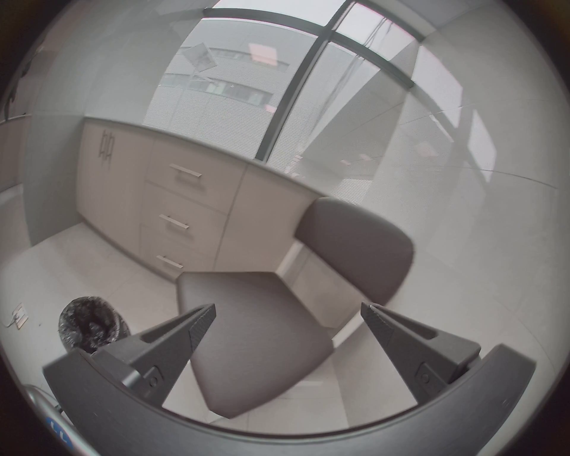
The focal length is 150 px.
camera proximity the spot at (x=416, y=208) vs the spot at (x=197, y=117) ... The spot at (x=416, y=208).
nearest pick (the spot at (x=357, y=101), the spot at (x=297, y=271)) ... The spot at (x=297, y=271).
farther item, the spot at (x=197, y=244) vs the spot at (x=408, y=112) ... The spot at (x=408, y=112).
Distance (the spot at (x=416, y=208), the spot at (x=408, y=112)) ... 85.5 centimetres.
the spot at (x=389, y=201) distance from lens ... 83.2 centimetres.
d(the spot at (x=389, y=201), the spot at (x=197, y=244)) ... 108.7 centimetres.
